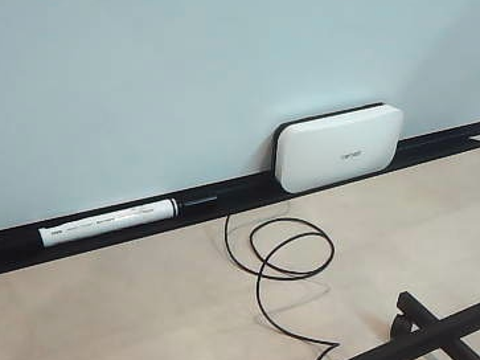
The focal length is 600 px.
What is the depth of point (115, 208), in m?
0.48
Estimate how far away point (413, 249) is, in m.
1.63
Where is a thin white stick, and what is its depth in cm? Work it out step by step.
Pixel: (109, 221)
Edge pixels: (41, 238), (178, 206)
Apparent size = sqrt((178 - 41)^2 + (238 - 206)^2) = 141 px
Actual size ≈ 10.9 cm
Distance from the camera = focal length * actual size / apparent size = 600 * 10.9 / 141 = 46.4 cm
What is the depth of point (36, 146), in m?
0.42
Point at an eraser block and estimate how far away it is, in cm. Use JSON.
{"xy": [340, 148], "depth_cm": 53.0}
